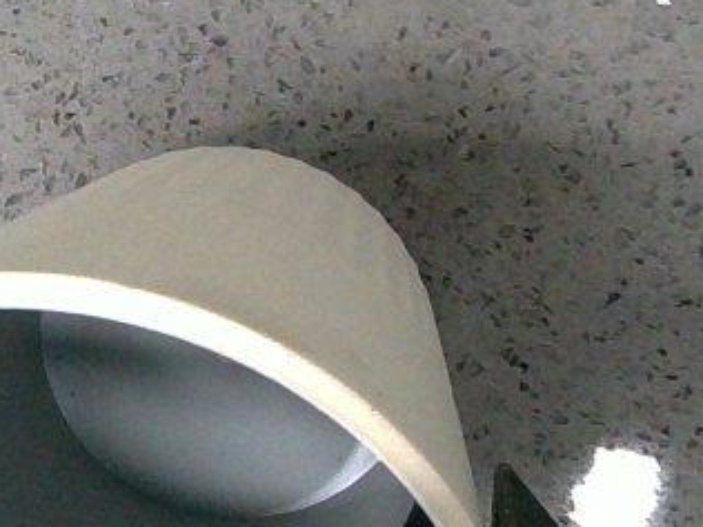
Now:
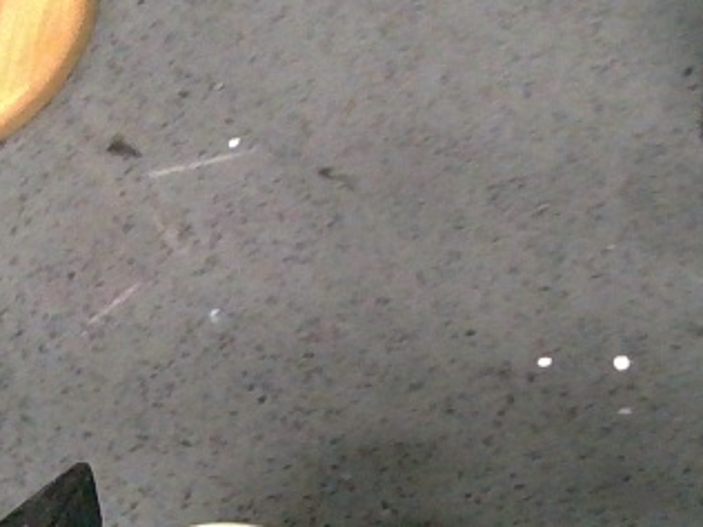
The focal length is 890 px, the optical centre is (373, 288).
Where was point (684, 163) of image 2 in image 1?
out of view
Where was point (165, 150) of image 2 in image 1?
out of view
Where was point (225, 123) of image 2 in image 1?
out of view
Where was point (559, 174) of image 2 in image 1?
out of view
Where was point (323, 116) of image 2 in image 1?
out of view
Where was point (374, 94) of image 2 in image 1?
out of view
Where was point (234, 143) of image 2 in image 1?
out of view
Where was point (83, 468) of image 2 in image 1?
on the gripper
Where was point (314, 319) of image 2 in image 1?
out of view
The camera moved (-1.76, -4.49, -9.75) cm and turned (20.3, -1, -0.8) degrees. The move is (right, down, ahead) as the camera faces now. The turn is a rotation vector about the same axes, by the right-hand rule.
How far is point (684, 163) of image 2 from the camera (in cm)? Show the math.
Same point in image 1: out of view, so can't triangulate
Depth by eye ≈ 29.5 cm
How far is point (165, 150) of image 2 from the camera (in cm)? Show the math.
Same point in image 1: out of view, so can't triangulate
Depth by eye ≈ 32.3 cm
